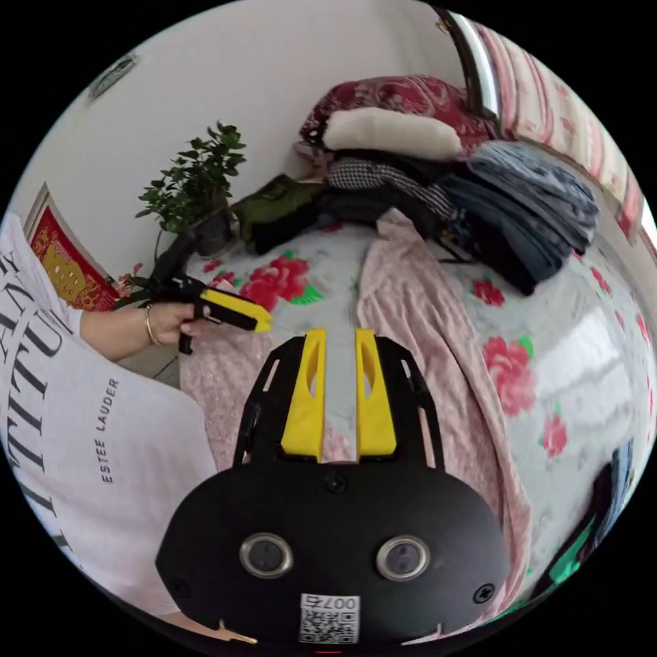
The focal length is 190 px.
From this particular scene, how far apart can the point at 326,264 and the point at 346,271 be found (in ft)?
0.220

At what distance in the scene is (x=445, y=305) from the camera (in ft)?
1.201

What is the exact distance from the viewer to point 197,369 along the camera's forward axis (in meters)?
0.380

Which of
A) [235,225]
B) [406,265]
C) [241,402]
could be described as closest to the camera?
[241,402]

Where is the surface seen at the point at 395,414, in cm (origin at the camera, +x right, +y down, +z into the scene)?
(2.5, 3.1, 6.8)

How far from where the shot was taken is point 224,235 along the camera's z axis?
2.207 ft

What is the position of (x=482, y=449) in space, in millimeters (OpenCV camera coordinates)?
(244, 185, 218)

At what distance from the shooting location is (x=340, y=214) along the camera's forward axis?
0.566 meters

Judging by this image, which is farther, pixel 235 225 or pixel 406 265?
pixel 235 225

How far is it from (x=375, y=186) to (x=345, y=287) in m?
0.327

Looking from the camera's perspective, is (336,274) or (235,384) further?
(336,274)

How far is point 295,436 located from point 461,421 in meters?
0.308

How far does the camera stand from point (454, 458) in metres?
0.227

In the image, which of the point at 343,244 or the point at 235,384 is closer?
the point at 235,384

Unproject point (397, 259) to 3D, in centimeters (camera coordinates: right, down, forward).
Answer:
(17.8, -19.9, 46.6)

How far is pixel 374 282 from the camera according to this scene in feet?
1.441

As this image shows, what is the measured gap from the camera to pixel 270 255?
0.600 m

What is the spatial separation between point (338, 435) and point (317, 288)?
33.6cm

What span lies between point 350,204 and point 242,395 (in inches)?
23.72

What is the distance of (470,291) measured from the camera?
37.0 cm

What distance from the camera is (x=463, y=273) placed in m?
0.399

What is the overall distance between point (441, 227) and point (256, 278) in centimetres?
57.2

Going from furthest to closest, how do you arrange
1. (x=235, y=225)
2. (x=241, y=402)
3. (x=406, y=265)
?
1. (x=235, y=225)
2. (x=406, y=265)
3. (x=241, y=402)
